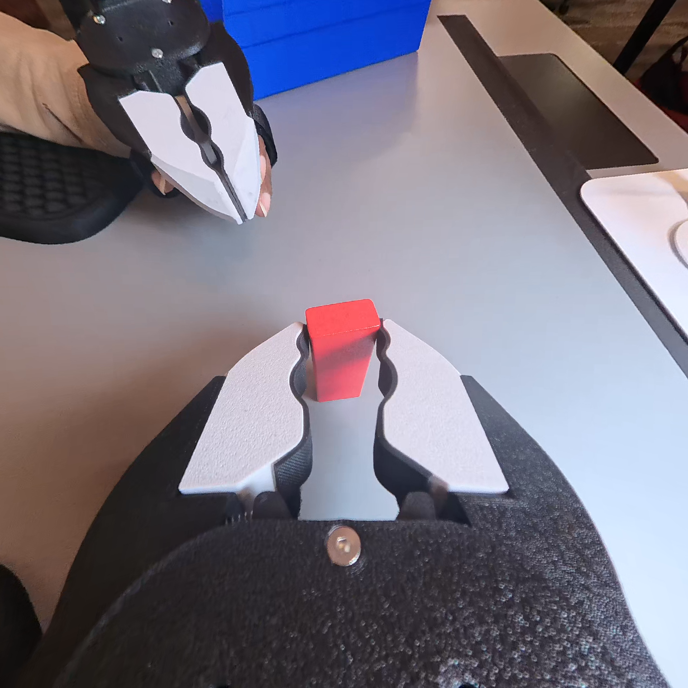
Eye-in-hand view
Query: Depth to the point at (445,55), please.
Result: The depth is 41.4 centimeters.
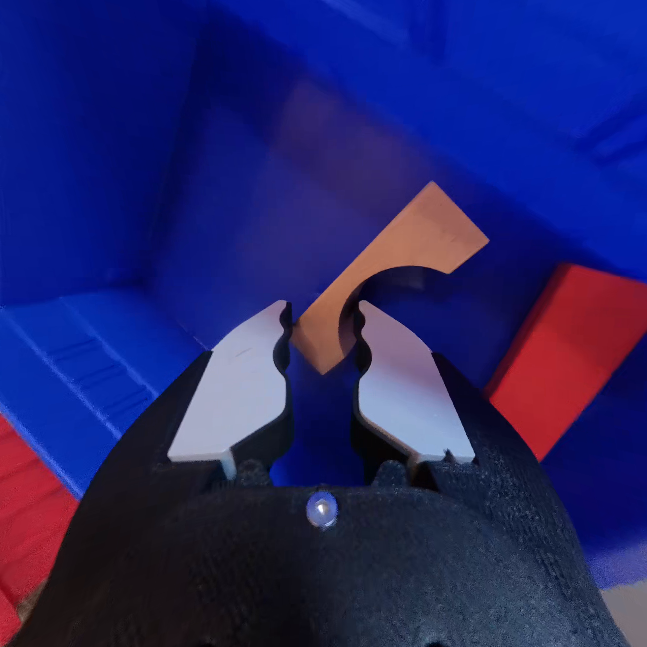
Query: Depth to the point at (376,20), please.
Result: The depth is 7.0 centimeters.
